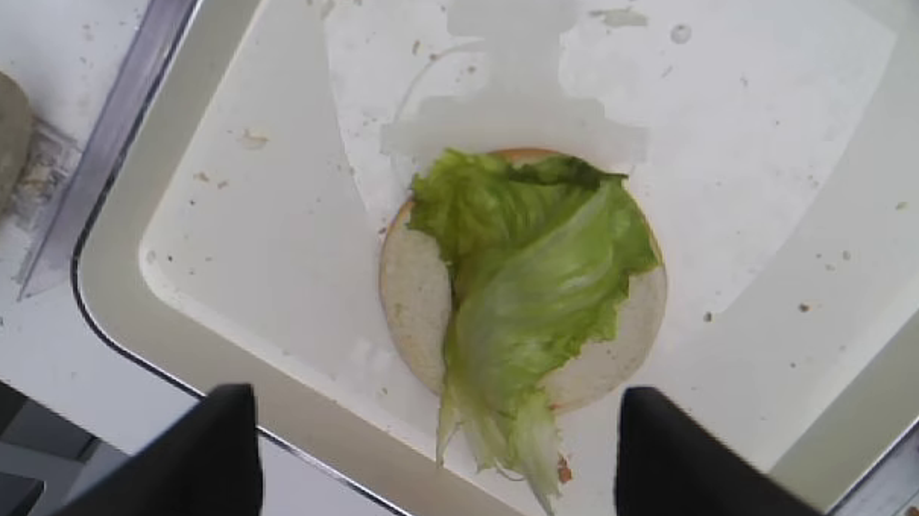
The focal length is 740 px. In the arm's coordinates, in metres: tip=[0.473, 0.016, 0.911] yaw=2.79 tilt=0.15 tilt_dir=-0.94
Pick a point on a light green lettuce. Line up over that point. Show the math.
Light green lettuce: at (535, 278)
Spot straight below the gripper: (483, 246)
Gap right in the picture ≈ 0.016 m
Gap up in the picture ≈ -0.006 m
Picture right, in the arm's axes = (cos(yaw), sin(yaw)) = (cos(2.79), sin(2.79)) = (-0.939, 0.344)
Picture up, in the arm's axes = (-sin(yaw), cos(yaw)) = (-0.344, -0.939)
Move = gap right * picture right + gap up * picture up = 0.016 * (-0.939, 0.344) + (-0.006) * (-0.344, -0.939) = (-0.013, 0.011) m
New position = tip + move = (0.473, 0.016) + (-0.013, 0.011) = (0.460, 0.027) m
Length of the move = sqrt((-0.013)^2 + 0.011^2) = 0.017 m
Lined up before the move (within 0.02 m)? 0.017 < 0.02, so yes
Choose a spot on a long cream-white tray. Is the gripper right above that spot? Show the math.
Long cream-white tray: at (239, 217)
Spot straight below the gripper: (483, 246)
Gap right in the picture ≈ -0.087 m
Gap up in the picture ≈ -0.002 m
Picture right, in the arm's axes = (cos(yaw), sin(yaw)) = (cos(2.79), sin(2.79)) = (-0.939, 0.344)
Picture up, in the arm's axes = (-sin(yaw), cos(yaw)) = (-0.344, -0.939)
Move = gap right * picture right + gap up * picture up = -0.087 * (-0.939, 0.344) + (-0.002) * (-0.344, -0.939) = (0.082, -0.028) m
New position = tip + move = (0.473, 0.016) + (0.082, -0.028) = (0.555, -0.012) m
Length of the move = sqrt(0.082^2 + (-0.028)^2) = 0.087 m
Lined up (within 0.02 m)? 0.087 >= 0.02, so no
